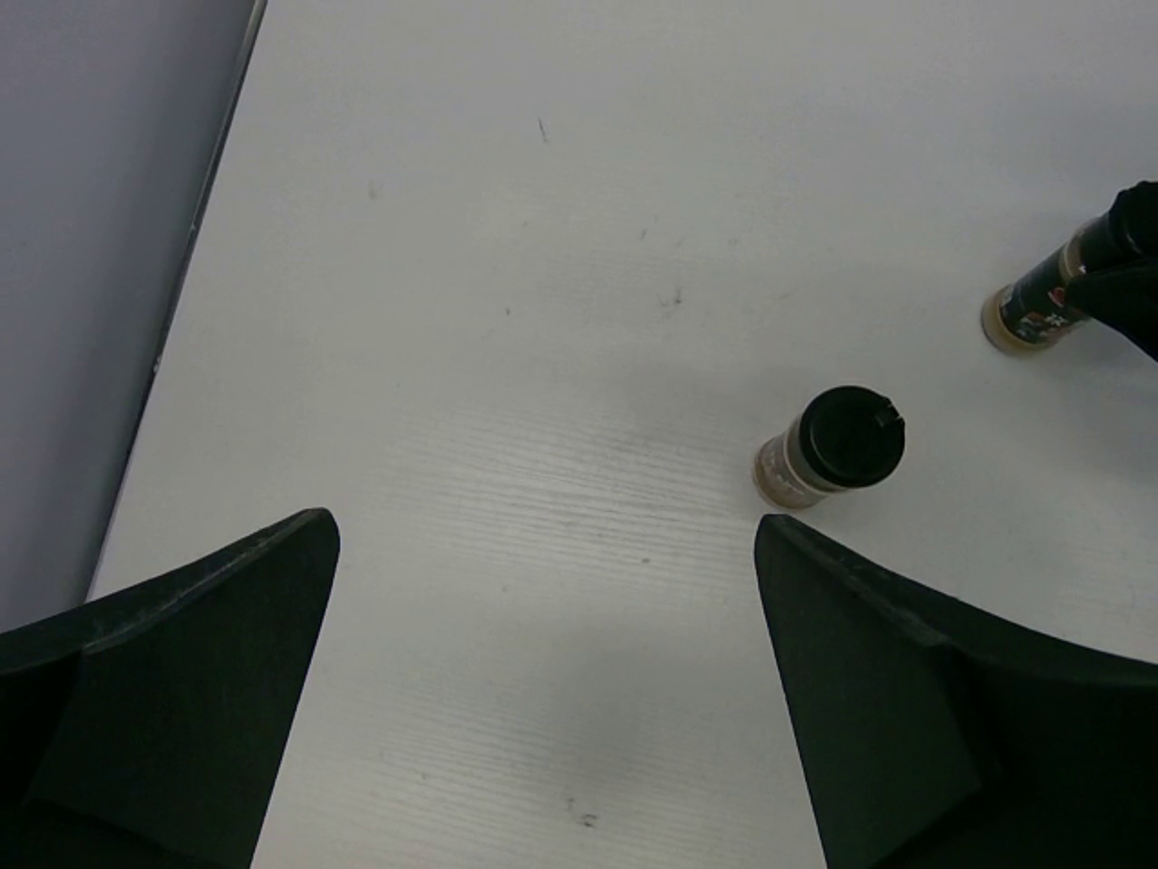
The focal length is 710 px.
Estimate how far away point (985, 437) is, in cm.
37.1
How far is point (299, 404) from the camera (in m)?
0.397
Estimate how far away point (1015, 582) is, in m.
0.356
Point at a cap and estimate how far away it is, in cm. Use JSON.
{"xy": [851, 426], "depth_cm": 27.2}
